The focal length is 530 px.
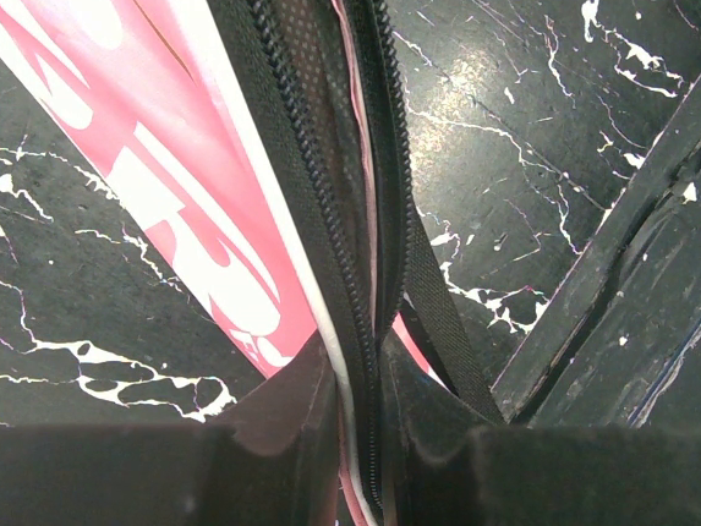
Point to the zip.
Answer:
(319, 173)

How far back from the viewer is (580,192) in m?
0.294

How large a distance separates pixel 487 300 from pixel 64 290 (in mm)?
214

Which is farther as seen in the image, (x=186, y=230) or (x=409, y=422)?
(x=186, y=230)

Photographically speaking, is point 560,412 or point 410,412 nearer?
point 410,412

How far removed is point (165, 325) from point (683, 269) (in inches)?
11.89

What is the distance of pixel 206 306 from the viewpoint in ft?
0.855

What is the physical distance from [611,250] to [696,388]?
11.6 cm

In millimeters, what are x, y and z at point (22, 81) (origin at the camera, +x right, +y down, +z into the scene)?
(-141, -78, 231)

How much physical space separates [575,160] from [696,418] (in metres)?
0.195

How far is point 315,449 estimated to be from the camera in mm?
77

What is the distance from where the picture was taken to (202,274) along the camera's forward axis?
0.839 ft

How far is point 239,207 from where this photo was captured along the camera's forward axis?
242mm

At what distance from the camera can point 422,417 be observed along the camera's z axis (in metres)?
0.080

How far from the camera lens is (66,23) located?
227 millimetres

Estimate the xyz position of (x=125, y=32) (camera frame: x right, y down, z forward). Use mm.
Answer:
(-95, -97, 226)

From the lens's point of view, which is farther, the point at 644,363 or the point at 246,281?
the point at 644,363

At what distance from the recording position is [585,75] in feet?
0.925
